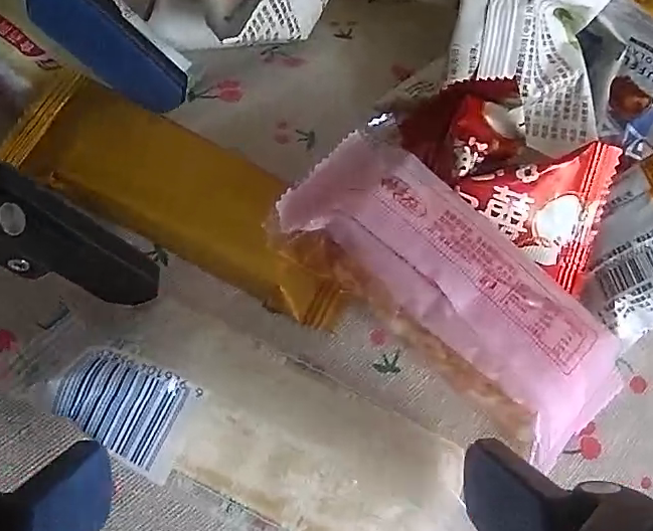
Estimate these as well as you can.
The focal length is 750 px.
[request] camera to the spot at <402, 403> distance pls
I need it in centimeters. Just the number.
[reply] 19.2
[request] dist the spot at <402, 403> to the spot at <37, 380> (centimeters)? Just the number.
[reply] 9.4
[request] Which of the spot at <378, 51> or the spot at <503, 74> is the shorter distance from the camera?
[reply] spot at <503, 74>
